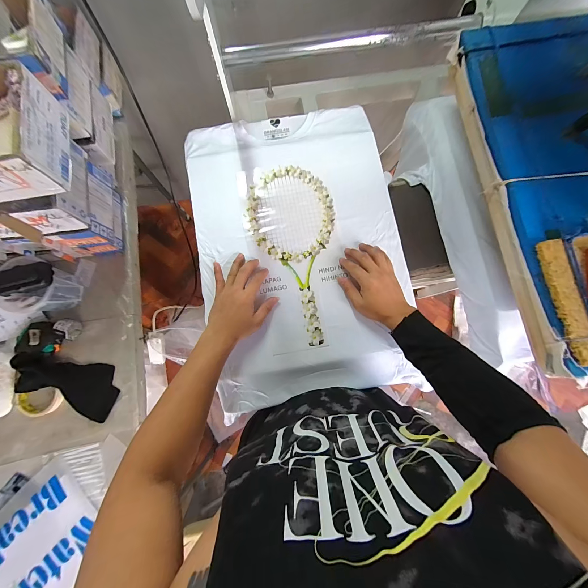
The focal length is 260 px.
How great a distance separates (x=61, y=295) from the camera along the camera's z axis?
61.0cm

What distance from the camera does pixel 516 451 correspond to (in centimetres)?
27.6

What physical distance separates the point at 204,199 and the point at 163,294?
3.408 feet

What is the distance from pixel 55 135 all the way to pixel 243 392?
512 mm

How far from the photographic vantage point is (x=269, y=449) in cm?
31.5

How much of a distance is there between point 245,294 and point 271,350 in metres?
0.12

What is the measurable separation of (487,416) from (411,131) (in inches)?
25.80

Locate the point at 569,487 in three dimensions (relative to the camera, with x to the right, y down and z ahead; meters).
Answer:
(0.235, 0.166, 0.222)

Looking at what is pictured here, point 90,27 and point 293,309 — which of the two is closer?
point 293,309

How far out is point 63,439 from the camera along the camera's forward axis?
59.4cm

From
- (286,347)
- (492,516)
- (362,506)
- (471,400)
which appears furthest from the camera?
(286,347)

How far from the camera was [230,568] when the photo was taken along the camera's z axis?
0.548 ft

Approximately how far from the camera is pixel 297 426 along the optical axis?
1.121ft

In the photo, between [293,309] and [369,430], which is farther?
[293,309]

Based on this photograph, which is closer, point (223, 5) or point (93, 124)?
point (93, 124)

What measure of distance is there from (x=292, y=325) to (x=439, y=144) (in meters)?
0.53

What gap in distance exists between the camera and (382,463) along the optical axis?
0.799 ft

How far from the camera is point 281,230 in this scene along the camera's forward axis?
529 mm

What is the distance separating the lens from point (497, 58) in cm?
45.2

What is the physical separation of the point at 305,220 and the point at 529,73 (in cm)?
44.5

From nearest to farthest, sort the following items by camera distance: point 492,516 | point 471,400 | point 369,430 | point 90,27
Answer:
1. point 492,516
2. point 369,430
3. point 471,400
4. point 90,27

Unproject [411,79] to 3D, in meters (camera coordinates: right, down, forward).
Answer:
(0.343, -0.624, 0.757)

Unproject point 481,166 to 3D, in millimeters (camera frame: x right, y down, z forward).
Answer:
(338, -231, 470)
